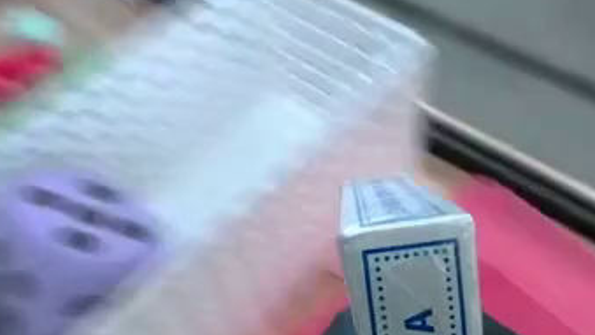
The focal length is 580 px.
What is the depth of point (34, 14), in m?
0.553
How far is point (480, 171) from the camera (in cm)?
44.8
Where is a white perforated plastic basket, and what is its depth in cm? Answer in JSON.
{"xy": [241, 107], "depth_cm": 45.3}
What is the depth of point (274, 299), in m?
0.360
